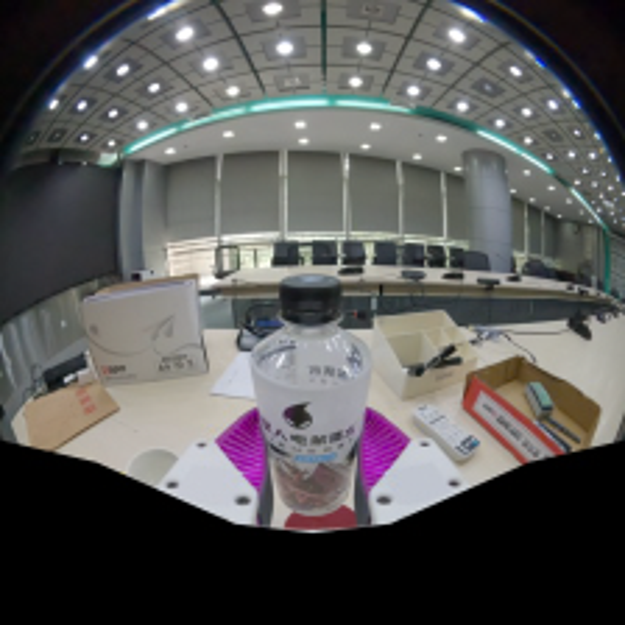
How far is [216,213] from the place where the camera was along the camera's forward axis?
15.119 feet

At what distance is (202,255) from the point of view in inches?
189.09

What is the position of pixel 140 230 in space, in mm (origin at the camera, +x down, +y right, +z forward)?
(-1522, -3253, 3518)

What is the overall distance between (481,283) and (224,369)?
80.69 inches

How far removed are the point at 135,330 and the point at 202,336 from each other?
0.166 meters

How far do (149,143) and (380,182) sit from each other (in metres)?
5.016

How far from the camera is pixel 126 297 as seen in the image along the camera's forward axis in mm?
409

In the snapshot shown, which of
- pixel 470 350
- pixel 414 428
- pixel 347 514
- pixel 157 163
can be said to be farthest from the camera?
pixel 157 163

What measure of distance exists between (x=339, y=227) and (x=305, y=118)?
8.571 ft

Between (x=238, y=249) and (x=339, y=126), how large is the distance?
10.215 feet

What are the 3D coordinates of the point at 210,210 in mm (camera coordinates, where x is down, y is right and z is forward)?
(-2152, -2212, 4571)

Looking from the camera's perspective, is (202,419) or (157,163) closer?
(202,419)

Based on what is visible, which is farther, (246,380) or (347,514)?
(246,380)

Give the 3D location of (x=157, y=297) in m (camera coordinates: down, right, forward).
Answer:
(-0.030, -0.334, 0.443)

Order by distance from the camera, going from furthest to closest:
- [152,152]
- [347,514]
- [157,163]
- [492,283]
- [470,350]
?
[157,163] → [152,152] → [492,283] → [470,350] → [347,514]

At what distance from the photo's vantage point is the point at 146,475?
0.183 meters

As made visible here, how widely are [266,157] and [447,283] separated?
4.615 metres

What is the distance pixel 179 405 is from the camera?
0.410 metres

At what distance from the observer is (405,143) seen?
3.697 m

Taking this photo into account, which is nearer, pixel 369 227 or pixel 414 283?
pixel 414 283

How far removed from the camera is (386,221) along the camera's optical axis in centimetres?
527.7

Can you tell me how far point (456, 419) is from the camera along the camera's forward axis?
35.8 centimetres

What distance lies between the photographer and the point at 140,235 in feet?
11.633
